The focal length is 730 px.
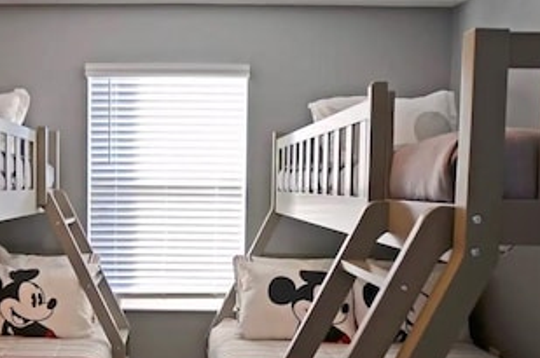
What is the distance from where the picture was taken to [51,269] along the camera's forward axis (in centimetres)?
344

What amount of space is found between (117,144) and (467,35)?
2702 mm

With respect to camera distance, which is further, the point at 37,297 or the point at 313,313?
the point at 37,297

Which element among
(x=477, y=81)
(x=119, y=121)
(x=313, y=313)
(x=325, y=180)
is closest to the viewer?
(x=477, y=81)

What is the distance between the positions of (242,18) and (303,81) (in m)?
0.46

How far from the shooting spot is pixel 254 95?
3893mm

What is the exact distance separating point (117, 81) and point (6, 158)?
46.6 inches

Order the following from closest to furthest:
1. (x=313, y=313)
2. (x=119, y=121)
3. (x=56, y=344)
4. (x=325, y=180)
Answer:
1. (x=313, y=313)
2. (x=325, y=180)
3. (x=56, y=344)
4. (x=119, y=121)

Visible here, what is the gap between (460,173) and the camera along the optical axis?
1.40 metres

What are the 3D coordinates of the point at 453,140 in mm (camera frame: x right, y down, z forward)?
(366, -76, 1570)

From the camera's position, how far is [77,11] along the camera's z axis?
3749mm

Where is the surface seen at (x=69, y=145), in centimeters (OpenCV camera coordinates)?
(-107, -18, 379)

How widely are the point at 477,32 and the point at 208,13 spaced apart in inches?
104

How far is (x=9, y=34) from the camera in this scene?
3.70 metres

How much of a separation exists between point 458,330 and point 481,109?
396 millimetres

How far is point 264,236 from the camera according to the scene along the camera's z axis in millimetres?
3777

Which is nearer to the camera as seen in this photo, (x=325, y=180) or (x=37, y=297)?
(x=325, y=180)

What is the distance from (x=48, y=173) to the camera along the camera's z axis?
337 cm

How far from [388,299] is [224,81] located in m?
2.54

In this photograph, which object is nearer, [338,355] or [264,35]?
[338,355]

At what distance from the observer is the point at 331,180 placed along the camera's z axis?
2.45m

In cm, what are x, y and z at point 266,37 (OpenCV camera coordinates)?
(-3, -74, 389)

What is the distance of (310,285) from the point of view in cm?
353
